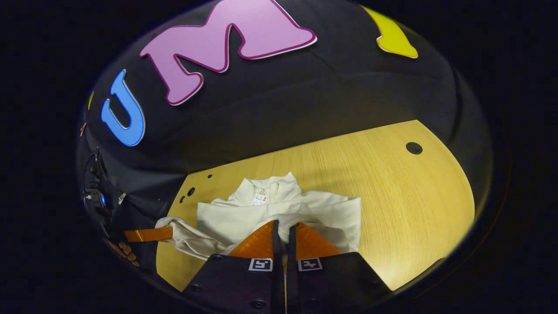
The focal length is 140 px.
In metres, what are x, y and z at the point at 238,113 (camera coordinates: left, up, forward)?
(0.107, 0.138, 0.334)

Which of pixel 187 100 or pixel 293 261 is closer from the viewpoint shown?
pixel 293 261

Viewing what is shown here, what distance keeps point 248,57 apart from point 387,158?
48.6 cm

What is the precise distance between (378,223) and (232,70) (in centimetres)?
51.1

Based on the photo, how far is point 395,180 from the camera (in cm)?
29.1

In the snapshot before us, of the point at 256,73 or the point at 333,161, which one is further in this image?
the point at 333,161

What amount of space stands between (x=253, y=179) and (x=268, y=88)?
35.6 cm

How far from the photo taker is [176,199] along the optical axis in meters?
0.589

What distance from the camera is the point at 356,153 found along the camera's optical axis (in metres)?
0.412

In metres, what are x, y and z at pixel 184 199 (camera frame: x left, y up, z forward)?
(0.488, -0.225, 0.567)

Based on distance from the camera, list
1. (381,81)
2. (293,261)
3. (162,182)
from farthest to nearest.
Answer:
(162,182) > (381,81) > (293,261)

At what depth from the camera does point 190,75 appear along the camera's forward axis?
0.684 ft

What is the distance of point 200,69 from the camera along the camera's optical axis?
20.7cm

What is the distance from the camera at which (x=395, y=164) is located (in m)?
0.320

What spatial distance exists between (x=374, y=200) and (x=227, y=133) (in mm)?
466

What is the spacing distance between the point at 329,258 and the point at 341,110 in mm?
391

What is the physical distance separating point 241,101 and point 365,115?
1.204 ft

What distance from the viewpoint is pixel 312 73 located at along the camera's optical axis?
24.9 cm

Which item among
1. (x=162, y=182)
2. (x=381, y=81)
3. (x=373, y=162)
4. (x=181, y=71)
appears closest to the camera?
(x=181, y=71)

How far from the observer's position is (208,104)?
0.294 metres

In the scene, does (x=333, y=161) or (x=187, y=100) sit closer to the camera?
(x=187, y=100)

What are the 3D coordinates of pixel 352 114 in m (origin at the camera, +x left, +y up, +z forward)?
(-0.214, 0.157, 0.356)

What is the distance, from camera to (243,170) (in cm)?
56.1
